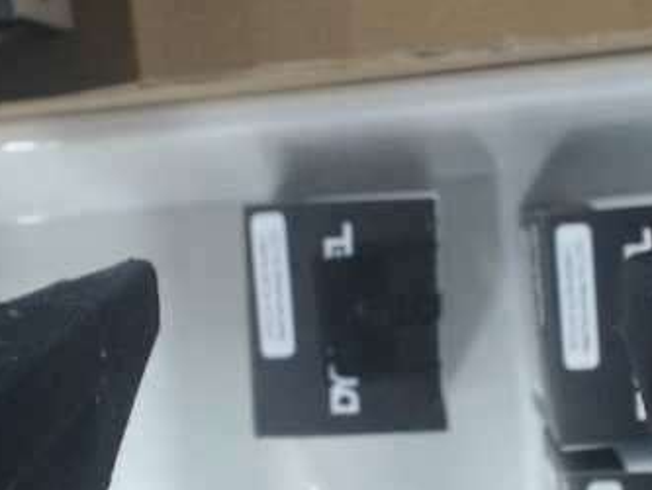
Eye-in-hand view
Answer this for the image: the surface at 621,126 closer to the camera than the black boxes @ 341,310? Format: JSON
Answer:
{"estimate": false}
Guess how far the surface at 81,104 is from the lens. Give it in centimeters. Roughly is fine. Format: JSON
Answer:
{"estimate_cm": 31}
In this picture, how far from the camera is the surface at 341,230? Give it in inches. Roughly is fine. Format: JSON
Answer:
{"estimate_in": 12}
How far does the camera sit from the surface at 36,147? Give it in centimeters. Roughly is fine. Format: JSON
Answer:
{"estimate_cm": 32}
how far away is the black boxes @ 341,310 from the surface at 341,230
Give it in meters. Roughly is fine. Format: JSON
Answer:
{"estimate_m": 0.02}
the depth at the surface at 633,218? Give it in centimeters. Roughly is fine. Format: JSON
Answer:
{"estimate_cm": 31}
